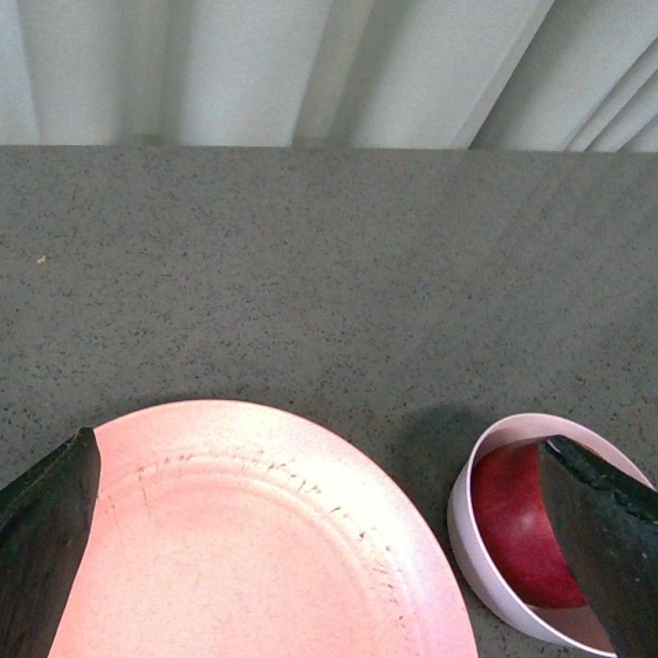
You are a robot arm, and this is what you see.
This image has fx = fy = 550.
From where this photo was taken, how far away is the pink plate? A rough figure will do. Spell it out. twenty-seven centimetres
